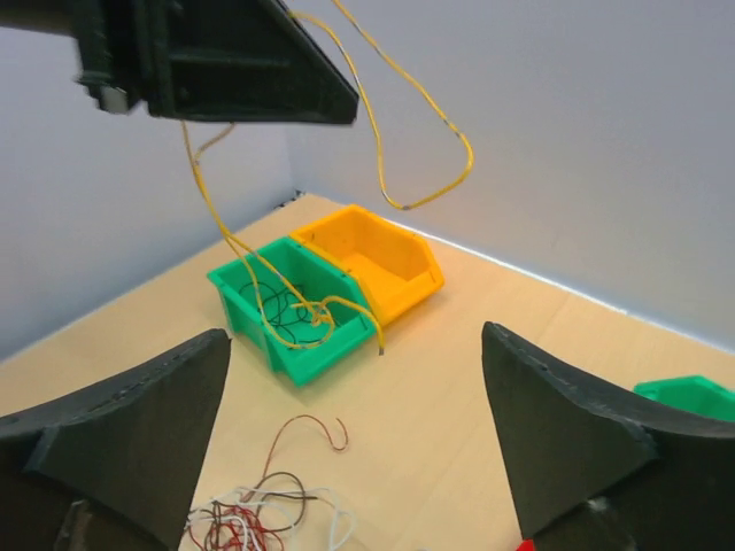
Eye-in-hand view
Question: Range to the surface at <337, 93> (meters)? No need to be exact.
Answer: 0.20 meters.

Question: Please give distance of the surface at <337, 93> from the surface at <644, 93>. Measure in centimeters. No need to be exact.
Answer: 40 centimeters.

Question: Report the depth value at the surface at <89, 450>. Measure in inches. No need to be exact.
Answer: 3 inches.

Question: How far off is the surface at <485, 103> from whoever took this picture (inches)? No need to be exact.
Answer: 22 inches.

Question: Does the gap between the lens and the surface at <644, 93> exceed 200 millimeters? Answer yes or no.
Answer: Yes.

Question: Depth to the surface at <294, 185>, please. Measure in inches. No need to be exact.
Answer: 36 inches.

